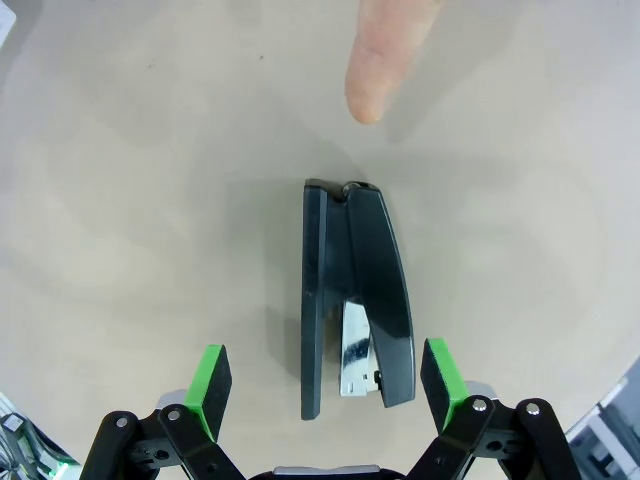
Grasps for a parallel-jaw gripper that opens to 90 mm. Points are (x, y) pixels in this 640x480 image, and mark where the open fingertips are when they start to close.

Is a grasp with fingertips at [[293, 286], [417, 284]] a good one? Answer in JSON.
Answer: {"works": true}

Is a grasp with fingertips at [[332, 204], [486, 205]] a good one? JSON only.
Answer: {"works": false, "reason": "finger_hits_object"}

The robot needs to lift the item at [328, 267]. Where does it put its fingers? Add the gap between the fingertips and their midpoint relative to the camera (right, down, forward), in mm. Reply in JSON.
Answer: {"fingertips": [[284, 298], [429, 300]], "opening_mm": 74, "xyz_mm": [19, 27, 180]}

